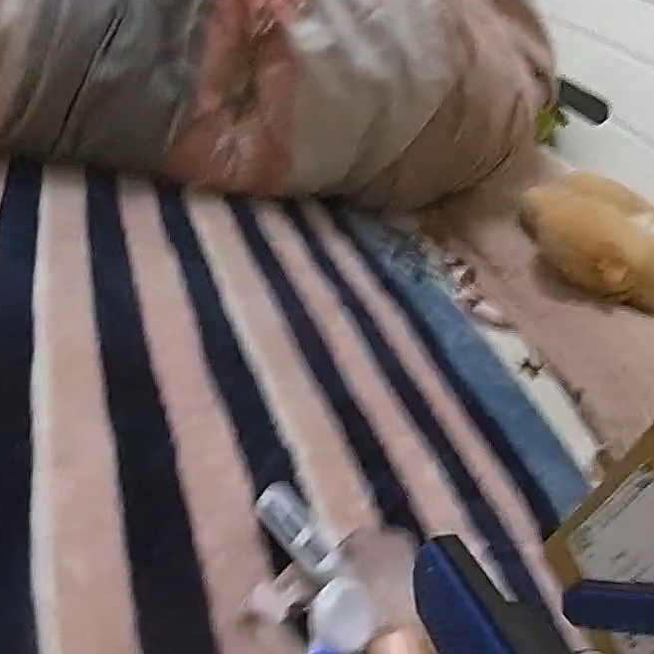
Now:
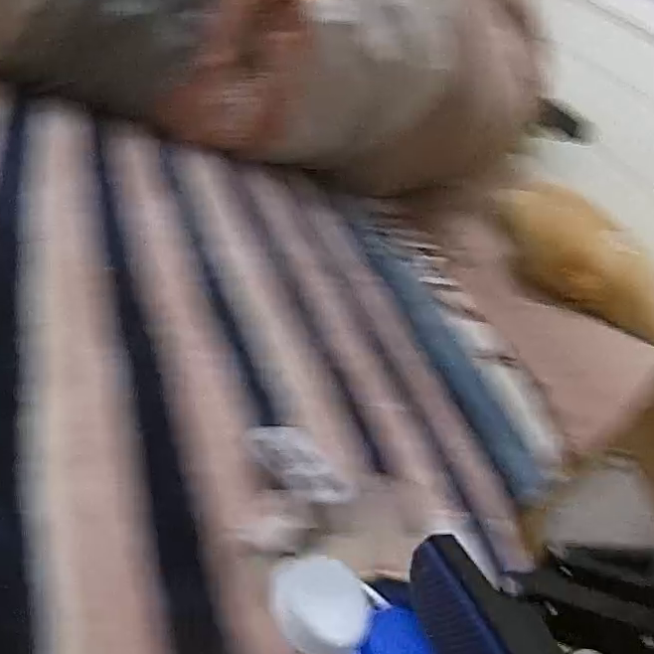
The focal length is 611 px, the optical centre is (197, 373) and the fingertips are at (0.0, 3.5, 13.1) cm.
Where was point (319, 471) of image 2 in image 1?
[322, 526]
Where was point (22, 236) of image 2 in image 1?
[25, 318]
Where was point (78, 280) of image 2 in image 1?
[80, 357]
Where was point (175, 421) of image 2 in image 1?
[180, 492]
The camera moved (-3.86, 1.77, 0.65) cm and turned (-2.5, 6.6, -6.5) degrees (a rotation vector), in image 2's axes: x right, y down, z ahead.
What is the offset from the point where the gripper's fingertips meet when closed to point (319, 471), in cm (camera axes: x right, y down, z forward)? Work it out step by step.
Same point in image 1: (322, 526)
Lens distortion: small
Without the rotation = (322, 526) rotated by (2.5, -6.6, 6.5) degrees = (233, 505)
Shift in x = 233 − 319 = -86 px
Pixels from centre = 233 − 197 = 36 px
Depth = (focal length × move right − pixels from centre × move ahead) ÷ shift = (611 × (-3.86) − 36 × 0.65) ÷ (-86) = (-2358.46 − 23.4) ÷ (-86) = -2381.86 ÷ (-86) = 27.7 cm
Right of the camera ≈ 5.7 cm
Down from the camera ≈ 4.5 cm
From the fingertips = (right, down, depth) − fingertips = (5.7, 4.5, 27.7) − (0.0, 3.5, 13.1) = (5.7, 1.0, 14.6) cm
Between the fingers? no
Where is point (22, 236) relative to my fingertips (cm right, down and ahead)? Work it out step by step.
Same point in image 1: (25, 318)
Lens distortion: small
Without the rotation = (25, 318) rotated by (2.5, -6.6, 6.5) degrees = (-46, 264)
Shift in x = -46 − 22 = -68 px
Pixels from centre = -46 − 197 = -243 px
Depth = (focal length × move right − pixels from centre × move ahead) ÷ shift = (611 × (-3.86) − (-243) × 0.65) ÷ (-68) = (-2358.46 − (-157.95)) ÷ (-68) = -2200.51 ÷ (-68) = 32.4 cm
Right of the camera ≈ -9.7 cm
Down from the camera ≈ -7.6 cm
From the fingertips = (right, down, depth) − fingertips = (-9.7, -7.6, 32.4) − (0.0, 3.5, 13.1) = (-9.7, -11.1, 19.3) cm
Between the fingers? no
